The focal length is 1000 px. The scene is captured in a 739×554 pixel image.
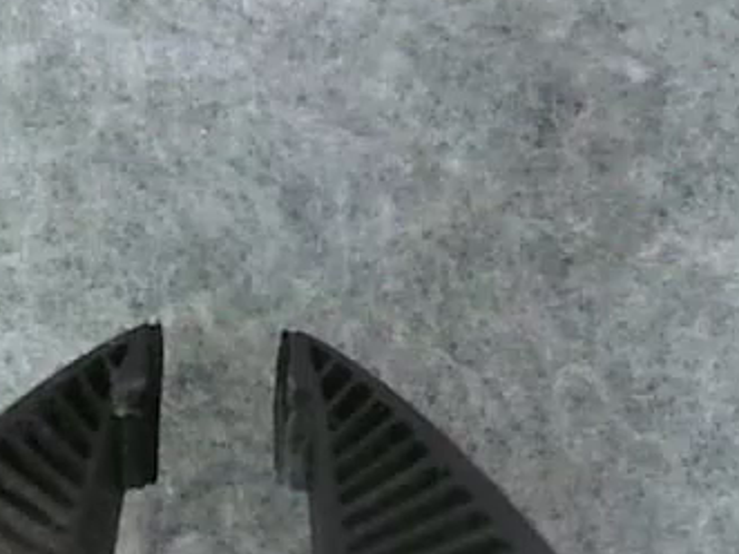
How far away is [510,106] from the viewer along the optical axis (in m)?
0.144

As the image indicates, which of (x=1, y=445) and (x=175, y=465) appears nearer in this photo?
(x=1, y=445)

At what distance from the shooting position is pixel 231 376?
13.7 centimetres

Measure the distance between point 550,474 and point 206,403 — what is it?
0.048 metres

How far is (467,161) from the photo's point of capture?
0.143 metres

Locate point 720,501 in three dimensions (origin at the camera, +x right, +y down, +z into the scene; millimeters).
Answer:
(48, 31, 149)

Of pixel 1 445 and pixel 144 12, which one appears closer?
pixel 1 445

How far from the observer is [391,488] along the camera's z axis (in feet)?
0.337

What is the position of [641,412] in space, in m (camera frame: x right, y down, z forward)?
(0.038, 0.019, 0.147)

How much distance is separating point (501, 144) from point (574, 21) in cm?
2.1

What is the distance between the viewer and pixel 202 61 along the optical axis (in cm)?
13.7

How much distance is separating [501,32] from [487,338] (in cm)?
4.3

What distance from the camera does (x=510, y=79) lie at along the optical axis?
0.144m

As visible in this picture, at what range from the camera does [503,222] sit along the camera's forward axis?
144 millimetres

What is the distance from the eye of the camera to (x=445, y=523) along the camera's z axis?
3.92 inches

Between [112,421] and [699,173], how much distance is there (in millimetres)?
90

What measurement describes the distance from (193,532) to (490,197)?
6.1cm

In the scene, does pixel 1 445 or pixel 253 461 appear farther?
pixel 253 461

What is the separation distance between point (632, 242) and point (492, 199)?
21mm

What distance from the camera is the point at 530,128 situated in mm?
145

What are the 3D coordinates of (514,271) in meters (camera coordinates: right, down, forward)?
(0.020, -0.001, 0.144)
